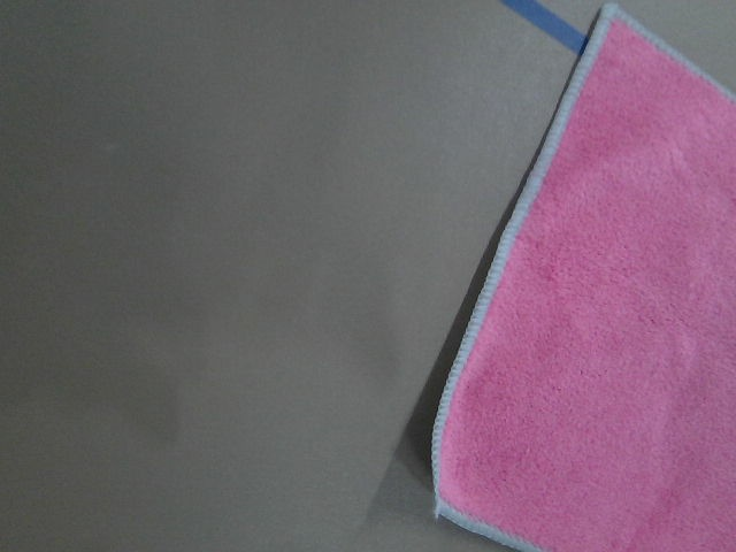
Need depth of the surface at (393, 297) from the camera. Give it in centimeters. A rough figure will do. Approx. 22 cm
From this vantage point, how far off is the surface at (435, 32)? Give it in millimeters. Approx. 226 mm
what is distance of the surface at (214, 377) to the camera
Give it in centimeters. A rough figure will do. Approx. 20 cm
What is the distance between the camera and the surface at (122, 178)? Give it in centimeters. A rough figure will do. Approx. 19 cm
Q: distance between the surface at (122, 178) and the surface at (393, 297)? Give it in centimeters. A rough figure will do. Approx. 11 cm
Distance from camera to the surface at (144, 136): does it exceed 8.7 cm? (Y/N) Y
